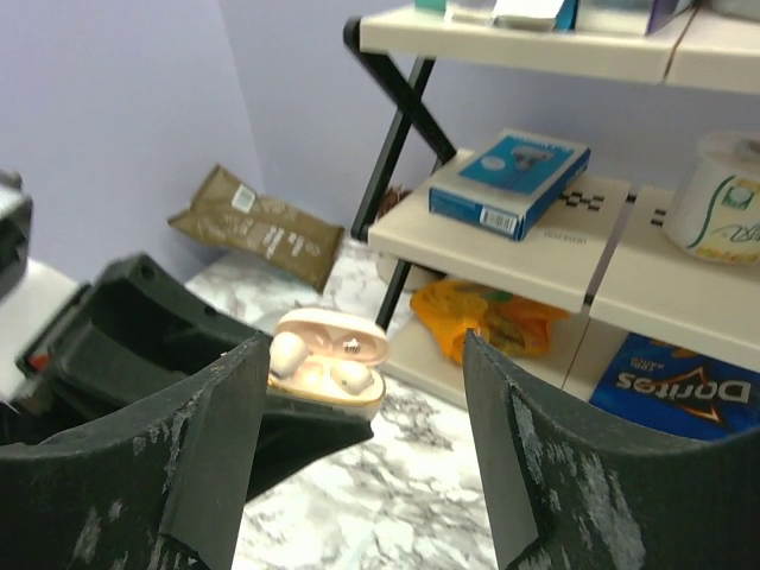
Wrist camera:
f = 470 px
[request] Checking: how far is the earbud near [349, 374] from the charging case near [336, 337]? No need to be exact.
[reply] 2 centimetres
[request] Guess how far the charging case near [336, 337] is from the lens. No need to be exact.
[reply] 21 centimetres
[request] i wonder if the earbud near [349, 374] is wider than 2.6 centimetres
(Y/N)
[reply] N
